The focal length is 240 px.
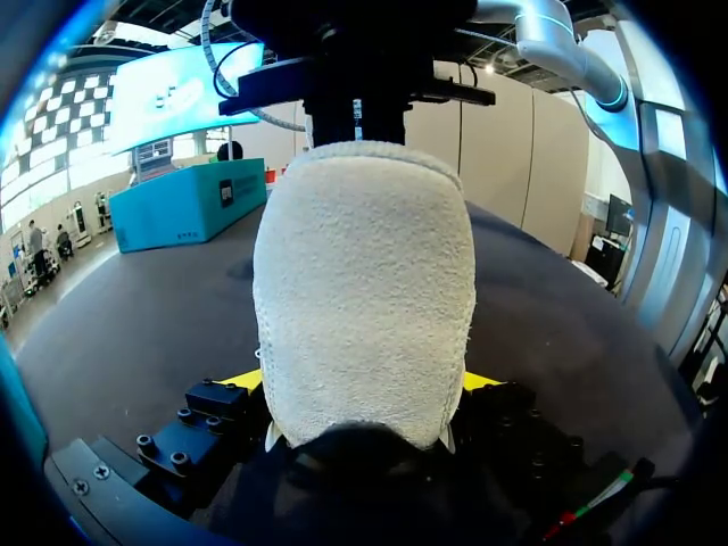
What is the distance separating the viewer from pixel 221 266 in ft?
0.912

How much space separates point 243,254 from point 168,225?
209 millimetres

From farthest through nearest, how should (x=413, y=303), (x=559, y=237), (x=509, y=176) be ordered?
1. (x=559, y=237)
2. (x=509, y=176)
3. (x=413, y=303)

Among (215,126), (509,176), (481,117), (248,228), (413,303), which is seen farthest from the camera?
(509,176)

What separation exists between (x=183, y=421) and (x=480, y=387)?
101mm

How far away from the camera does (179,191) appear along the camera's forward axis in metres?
0.310

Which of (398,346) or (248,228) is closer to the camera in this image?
(398,346)

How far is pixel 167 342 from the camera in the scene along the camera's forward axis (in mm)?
149

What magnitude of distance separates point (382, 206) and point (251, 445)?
3.34 inches

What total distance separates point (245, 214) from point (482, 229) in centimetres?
53.9

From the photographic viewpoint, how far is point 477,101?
0.087m

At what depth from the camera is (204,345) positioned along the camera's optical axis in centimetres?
15.5

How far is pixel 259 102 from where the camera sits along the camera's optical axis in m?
0.082

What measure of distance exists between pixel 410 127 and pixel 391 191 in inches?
89.51

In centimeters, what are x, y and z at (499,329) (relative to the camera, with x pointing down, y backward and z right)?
(4.3, -17.5, 11.6)

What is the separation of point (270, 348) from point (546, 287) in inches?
12.16

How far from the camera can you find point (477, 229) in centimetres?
43.0

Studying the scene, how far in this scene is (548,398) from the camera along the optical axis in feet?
0.354

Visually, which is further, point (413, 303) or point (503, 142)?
point (503, 142)

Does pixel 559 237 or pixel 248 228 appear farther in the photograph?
pixel 559 237

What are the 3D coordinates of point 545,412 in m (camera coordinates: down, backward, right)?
(0.084, -0.100, 0.115)

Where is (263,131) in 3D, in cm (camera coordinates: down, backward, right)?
(-154.0, -202.3, -103.3)

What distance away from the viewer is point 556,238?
2069mm
